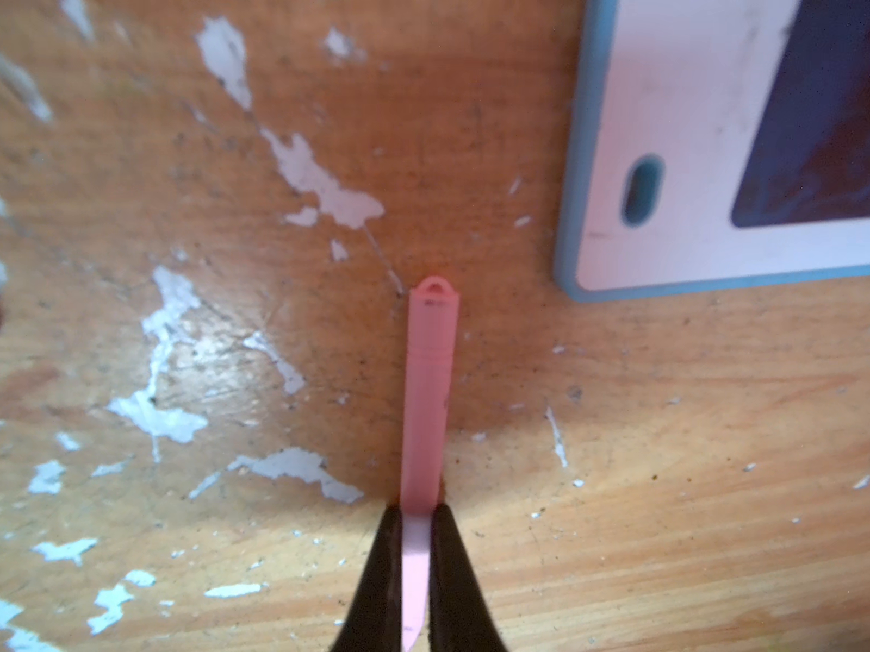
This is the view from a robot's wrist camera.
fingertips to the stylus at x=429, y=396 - 4.1cm
